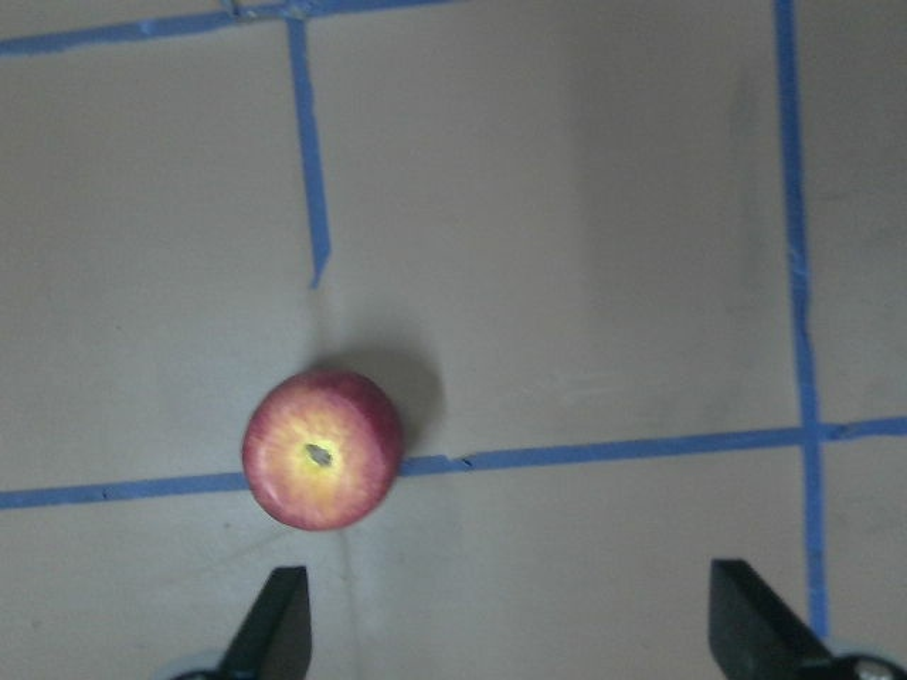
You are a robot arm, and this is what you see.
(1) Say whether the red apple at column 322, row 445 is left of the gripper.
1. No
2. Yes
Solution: 2. Yes
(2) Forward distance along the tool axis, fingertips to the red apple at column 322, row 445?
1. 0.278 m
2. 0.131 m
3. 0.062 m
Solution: 2. 0.131 m
